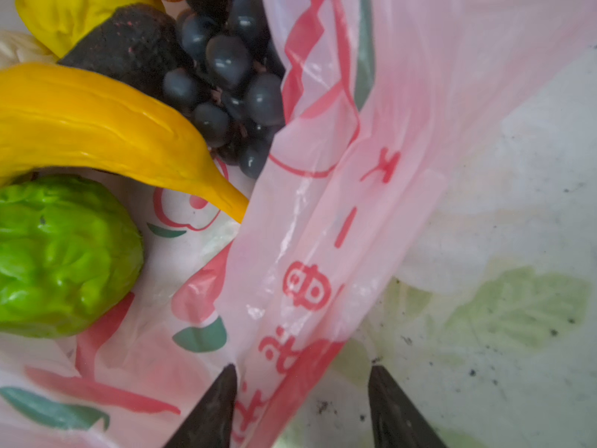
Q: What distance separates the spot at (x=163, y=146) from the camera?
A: About 9.1cm.
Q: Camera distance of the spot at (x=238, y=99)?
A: About 11.0cm.
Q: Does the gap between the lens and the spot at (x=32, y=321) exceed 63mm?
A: Yep.
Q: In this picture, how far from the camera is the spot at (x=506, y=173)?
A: About 11.0cm.
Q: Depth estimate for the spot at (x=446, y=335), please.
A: About 10.2cm.
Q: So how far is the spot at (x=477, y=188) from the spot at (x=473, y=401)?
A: About 8.2cm.
